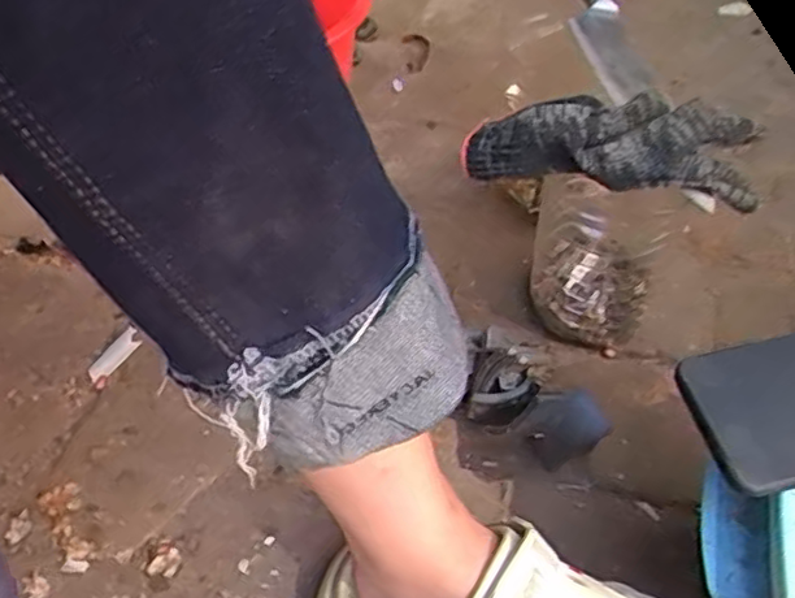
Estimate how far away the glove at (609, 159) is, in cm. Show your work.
Edges: (460, 157), (755, 193)
Actual span: about 18.3 cm
Apparent span = sqrt((755 - 460)^2 + (193 - 157)^2) = 297 px
Focal length: about 750 px
Depth = focal length * actual span / apparent span = 750 * 18.3 / 297 = 46.2 cm
